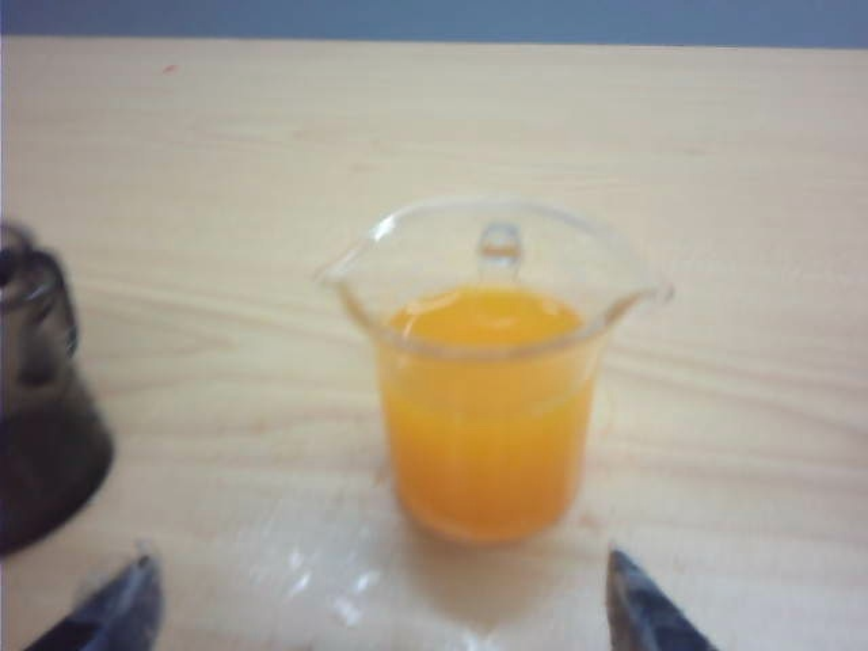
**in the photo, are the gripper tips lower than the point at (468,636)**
No.

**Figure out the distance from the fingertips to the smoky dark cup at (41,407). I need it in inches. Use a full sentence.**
From the fingertips, the distance to the smoky dark cup at (41,407) comes to 3.8 inches.

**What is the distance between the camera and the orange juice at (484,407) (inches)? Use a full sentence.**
The camera is separated from the orange juice at (484,407) by 5.0 inches.

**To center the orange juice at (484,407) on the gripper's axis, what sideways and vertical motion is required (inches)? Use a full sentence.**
The lateral and vertical move bringing the gripper in line with the orange juice at (484,407) is 0.7 inches right and 0.0 inches up.

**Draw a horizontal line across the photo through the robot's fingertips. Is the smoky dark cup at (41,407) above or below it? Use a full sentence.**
In the photo, the smoky dark cup at (41,407) is above the robot's fingertips.

